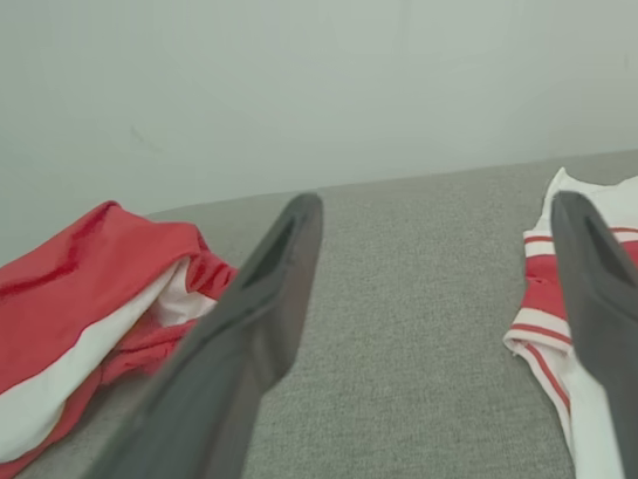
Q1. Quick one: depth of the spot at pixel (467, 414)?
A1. about 0.260 meters

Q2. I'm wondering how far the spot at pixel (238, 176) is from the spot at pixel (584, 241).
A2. about 0.619 meters

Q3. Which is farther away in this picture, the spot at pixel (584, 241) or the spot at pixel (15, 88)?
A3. the spot at pixel (15, 88)

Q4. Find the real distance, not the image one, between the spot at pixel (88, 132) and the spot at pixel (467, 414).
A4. about 0.575 meters

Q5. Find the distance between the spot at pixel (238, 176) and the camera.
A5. about 0.693 meters

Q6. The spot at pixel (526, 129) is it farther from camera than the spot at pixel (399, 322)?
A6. yes

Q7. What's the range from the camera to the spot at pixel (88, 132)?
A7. about 0.690 meters

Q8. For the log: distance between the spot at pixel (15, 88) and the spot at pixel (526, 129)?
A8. about 0.569 meters

